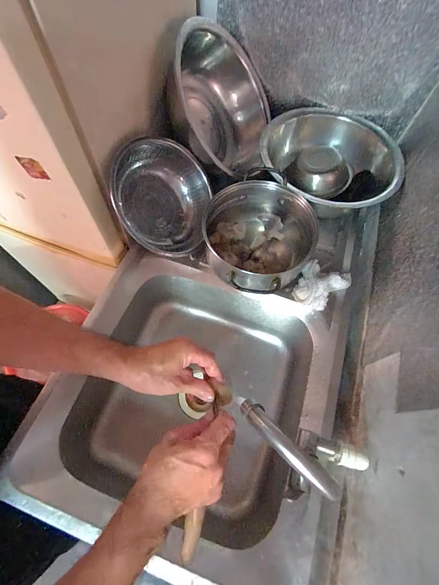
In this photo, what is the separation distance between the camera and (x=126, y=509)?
0.929 ft

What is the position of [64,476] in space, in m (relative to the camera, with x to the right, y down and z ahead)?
(-0.252, 0.300, 0.452)

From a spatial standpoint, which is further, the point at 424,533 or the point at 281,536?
the point at 281,536

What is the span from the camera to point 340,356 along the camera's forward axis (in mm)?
596

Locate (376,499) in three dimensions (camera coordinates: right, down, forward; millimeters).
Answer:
(203, 269, 360)

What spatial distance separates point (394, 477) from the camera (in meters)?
0.343

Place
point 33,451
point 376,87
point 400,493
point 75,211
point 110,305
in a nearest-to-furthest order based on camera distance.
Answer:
point 400,493
point 33,451
point 75,211
point 110,305
point 376,87

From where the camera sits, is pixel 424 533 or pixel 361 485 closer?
pixel 424 533

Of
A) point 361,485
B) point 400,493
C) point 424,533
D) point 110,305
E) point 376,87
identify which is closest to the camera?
point 424,533

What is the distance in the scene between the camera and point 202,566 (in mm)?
402

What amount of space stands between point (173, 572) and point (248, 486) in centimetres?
21.9

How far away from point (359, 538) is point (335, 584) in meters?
0.082

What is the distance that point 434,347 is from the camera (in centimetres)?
35.2

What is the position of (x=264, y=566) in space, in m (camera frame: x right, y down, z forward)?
(0.066, 0.401, 0.407)

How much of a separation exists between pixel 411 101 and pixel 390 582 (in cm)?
91.8

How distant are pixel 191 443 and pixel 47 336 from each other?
20.4 centimetres

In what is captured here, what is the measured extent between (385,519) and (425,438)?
11.4 cm

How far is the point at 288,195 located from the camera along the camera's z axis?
0.594m

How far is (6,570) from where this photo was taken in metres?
0.424

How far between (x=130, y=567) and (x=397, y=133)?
1016 millimetres

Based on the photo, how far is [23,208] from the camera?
59.6 cm

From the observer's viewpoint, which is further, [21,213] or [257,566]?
[21,213]

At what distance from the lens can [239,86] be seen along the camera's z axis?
0.669 metres
